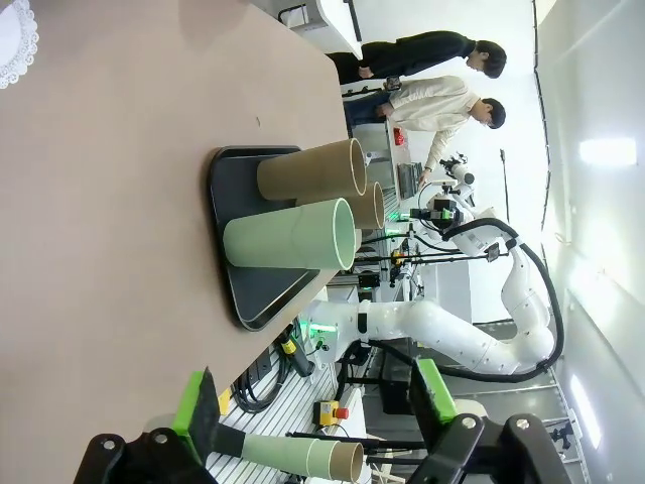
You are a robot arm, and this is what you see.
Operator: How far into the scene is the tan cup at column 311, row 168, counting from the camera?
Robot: 0.515 metres
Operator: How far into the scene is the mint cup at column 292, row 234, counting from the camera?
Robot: 0.420 metres
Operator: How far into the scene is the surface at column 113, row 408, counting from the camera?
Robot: 0.279 metres
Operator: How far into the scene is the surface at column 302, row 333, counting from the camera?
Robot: 1.002 metres
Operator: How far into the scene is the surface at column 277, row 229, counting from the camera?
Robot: 0.431 metres
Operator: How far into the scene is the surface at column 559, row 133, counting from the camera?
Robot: 2.990 metres
